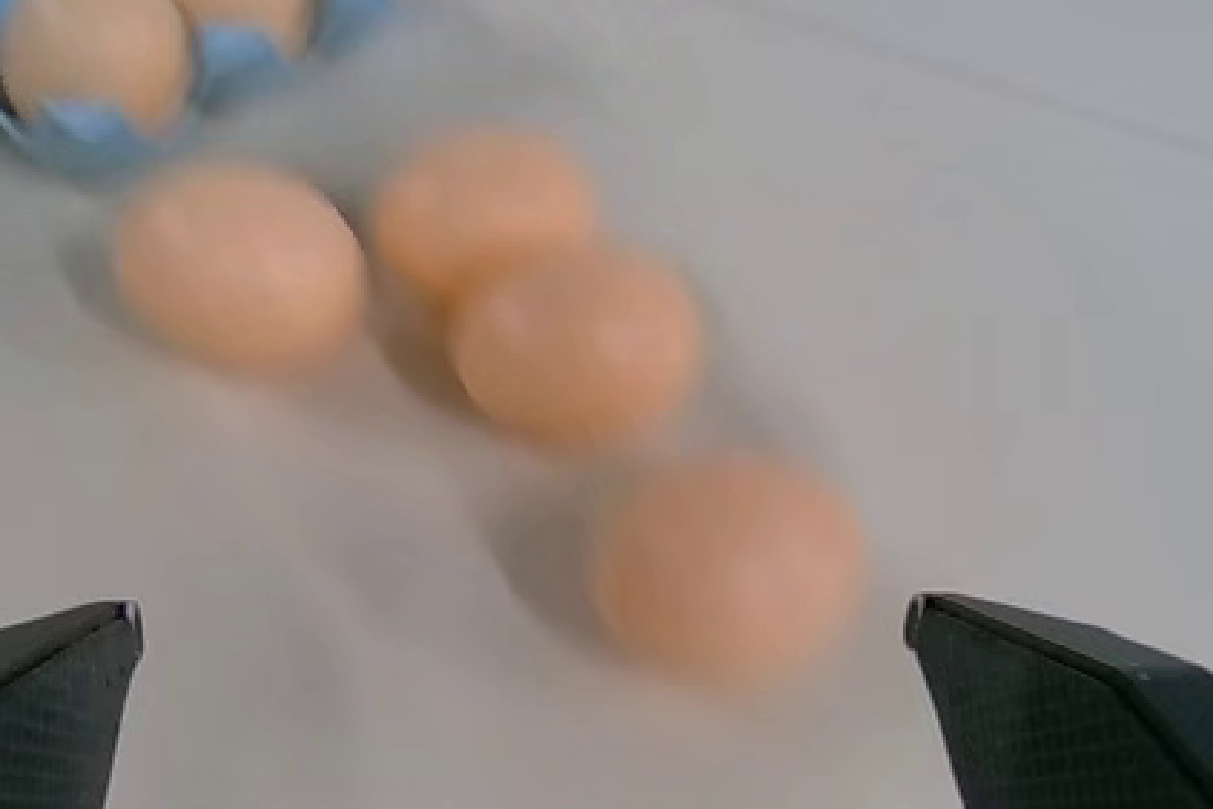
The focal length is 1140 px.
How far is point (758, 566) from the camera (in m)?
0.210
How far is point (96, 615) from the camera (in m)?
0.097
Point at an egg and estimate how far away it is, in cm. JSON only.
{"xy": [239, 262], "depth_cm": 23.1}
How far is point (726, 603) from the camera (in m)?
0.209
